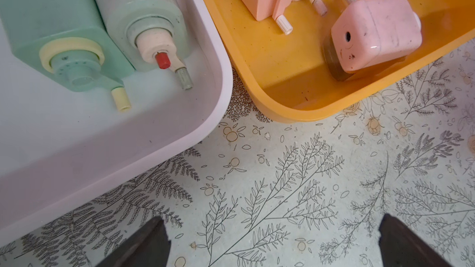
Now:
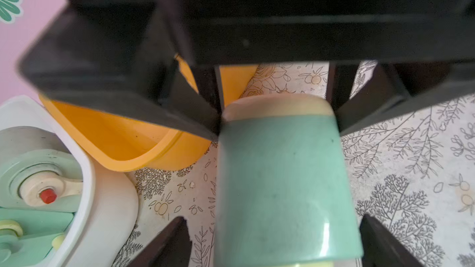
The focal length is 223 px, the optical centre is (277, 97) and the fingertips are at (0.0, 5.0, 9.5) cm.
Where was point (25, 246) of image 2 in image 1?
[97, 80]
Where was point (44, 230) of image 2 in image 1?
[111, 71]
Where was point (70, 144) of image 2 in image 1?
[211, 27]
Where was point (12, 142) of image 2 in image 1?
out of view
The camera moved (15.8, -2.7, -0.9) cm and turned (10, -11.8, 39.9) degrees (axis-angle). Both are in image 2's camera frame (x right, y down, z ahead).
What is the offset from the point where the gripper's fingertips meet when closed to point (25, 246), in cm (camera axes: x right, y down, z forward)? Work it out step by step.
Match in image 1: (97, 80)
Lens distortion: small
Without the rotation = (97, 80) rotated by (-10, 11.8, -39.9) degrees = (194, 211)
Disparity in x = 194 - 25 = 169 px
Pixels from centre = 194 - 277 = -83 px
Depth = (focal length · move right - pixels from centre · move ahead) / disparity = (223 · 15.8 - (-83) · (-0.9)) / 169 = (3523.4 - 74.7) / 169 = 3448.7 / 169 = 20.4 cm
Right of the camera ≈ -23.2 cm
Down from the camera ≈ 12.9 cm
From the fingertips = (right, down, depth) - fingertips = (-23.2, 12.9, 20.4) - (0.0, 5.0, 9.5) = (-23.2, 7.9, 10.9) cm
Is that point where the fingertips would close? no
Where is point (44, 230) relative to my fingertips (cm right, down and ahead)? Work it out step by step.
Match in image 1: (111, 71)
Lens distortion: small
Without the rotation = (111, 71) rotated by (-10, 11.8, -39.9) degrees = (198, 197)
Disparity in x = 198 - 44 = 154 px
Pixels from centre = 198 - 277 = -79 px
Depth = (focal length · move right - pixels from centre · move ahead) / disparity = (223 · 15.8 - (-79) · (-0.9)) / 154 = (3523.4 - 71.1) / 154 = 3452.3 / 154 = 22.4 cm
Right of the camera ≈ -23.5 cm
Down from the camera ≈ 12.5 cm
From the fingertips = (right, down, depth) - fingertips = (-23.5, 12.5, 22.4) - (0.0, 5.0, 9.5) = (-23.5, 7.5, 12.9) cm
Is that point where the fingertips would close? no
